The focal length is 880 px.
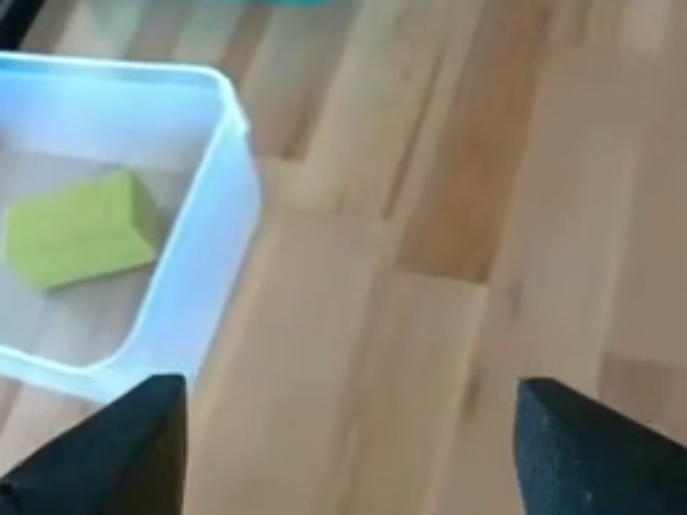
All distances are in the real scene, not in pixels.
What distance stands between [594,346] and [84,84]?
230mm

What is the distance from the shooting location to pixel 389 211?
14.22 inches

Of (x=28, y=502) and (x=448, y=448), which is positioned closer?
(x=28, y=502)

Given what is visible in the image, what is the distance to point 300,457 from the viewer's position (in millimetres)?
317

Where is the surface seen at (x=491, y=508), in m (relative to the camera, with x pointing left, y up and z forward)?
(-0.049, -0.084, 0.294)

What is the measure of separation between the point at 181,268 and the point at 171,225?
7.8cm

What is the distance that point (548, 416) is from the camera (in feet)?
0.323

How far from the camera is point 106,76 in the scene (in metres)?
0.355

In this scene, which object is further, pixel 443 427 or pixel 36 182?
pixel 36 182

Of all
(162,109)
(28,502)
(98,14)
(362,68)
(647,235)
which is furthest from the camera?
(98,14)

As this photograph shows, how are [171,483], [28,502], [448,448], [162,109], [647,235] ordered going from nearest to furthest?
[28,502]
[171,483]
[448,448]
[647,235]
[162,109]

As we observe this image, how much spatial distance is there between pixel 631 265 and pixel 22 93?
0.269 meters

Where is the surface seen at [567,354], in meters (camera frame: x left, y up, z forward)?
(-0.079, -0.034, 0.315)

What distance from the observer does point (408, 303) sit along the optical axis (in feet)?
1.111

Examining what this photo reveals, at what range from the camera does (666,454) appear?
0.086 m

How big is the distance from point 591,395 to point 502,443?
0.035 meters

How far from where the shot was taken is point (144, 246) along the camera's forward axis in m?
0.361

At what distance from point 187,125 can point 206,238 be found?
68 millimetres

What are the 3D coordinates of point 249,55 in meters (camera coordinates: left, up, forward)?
(0.047, 0.098, 0.423)

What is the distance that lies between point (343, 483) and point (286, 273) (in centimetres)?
9.1

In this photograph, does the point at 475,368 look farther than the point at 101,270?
No

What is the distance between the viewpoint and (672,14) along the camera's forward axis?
0.377 m

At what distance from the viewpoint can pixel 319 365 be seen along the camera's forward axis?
33.4cm
